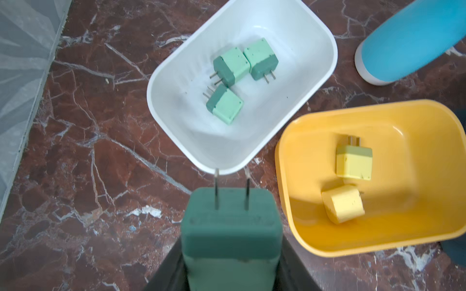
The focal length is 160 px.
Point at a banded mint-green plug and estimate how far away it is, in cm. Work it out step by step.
Location: (224, 104)
Endpoints: (212, 95), (237, 113)
Size in the image = sqrt((237 - 212)**2 + (113 - 95)**2) = 31 px
Actual size ~ 4.6 cm
Distance = focal length * actual size / size in the image = 160 * 4.6 / 31 = 23.7 cm
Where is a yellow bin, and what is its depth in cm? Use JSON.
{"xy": [413, 195], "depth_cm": 26.0}
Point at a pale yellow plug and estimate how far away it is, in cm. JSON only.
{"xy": [342, 200], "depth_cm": 23.4}
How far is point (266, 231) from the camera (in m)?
0.063
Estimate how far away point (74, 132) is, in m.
0.265
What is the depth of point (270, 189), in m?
0.263
